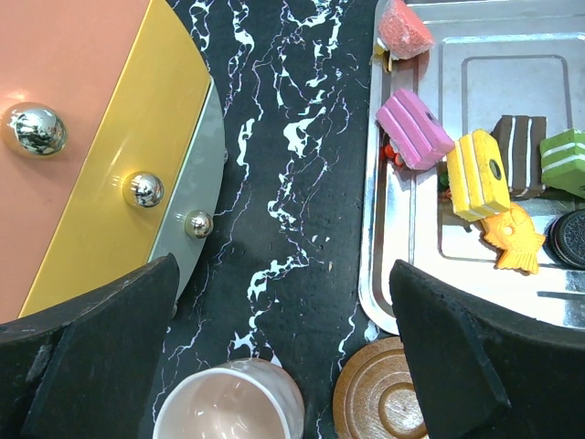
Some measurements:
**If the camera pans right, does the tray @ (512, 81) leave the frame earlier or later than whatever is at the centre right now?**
Later

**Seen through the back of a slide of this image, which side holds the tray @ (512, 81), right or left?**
Left

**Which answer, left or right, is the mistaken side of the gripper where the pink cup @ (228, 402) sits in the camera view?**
Right

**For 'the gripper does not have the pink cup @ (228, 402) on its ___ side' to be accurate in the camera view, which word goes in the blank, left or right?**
Right

